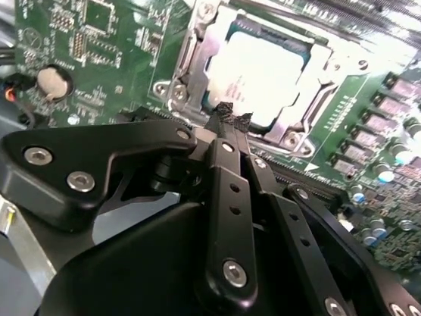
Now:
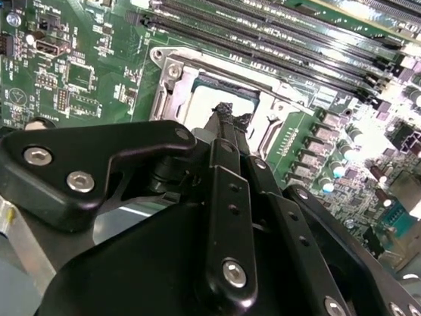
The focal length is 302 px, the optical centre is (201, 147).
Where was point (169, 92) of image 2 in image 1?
[200, 40]
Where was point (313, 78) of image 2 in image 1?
[386, 29]
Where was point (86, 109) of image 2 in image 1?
[104, 57]
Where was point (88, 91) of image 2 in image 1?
[107, 35]
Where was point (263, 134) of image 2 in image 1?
[310, 101]
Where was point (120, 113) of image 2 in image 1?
[142, 64]
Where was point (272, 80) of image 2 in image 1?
[330, 31]
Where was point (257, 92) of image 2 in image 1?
[309, 45]
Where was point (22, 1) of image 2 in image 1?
out of view
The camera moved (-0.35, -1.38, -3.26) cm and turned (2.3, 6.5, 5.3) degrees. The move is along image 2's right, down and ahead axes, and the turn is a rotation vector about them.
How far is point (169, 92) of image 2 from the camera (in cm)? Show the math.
Match in image 1: (200, 40)
Lens distortion: small
Corrected for the turn = (200, 40) rotated by (-2.3, -6.5, -5.3) degrees = (157, 55)
Parallax in y = 55 − 92 = -37 px
Pixels from centre = 55 − 147 = -92 px
Depth = (focal length × move down − pixels from centre × move ahead) / parallax = (302 × (-1.38) − (-92) × (-3.26)) / (-37) = (-416.76 − 299.92) / (-37) = -716.68 / (-37) = 19.4 cm
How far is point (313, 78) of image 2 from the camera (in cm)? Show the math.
Match in image 1: (386, 29)
Lens distortion: small
Corrected for the turn = (386, 29) rotated by (-2.3, -6.5, -5.3) degrees = (329, 35)
Parallax in y = 35 − 78 = -43 px
Pixels from centre = 35 − 147 = -112 px
Depth = (focal length × move down − pixels from centre × move ahead) / parallax = (302 × (-1.38) − (-112) × (-3.26)) / (-43) = (-416.76 − 365.12) / (-43) = -781.88 / (-43) = 18.2 cm
